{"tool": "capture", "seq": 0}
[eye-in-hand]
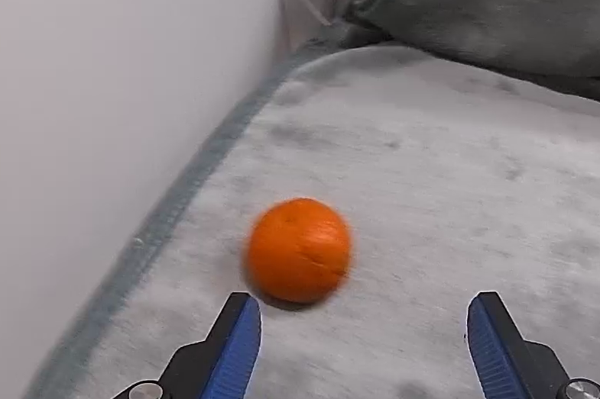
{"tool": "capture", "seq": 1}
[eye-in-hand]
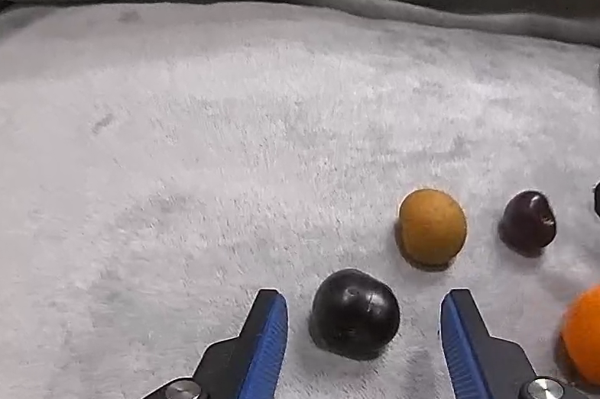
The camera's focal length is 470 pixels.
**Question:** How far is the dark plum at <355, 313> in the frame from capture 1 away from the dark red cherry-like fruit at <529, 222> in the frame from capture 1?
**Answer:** Close to 8.2 cm.

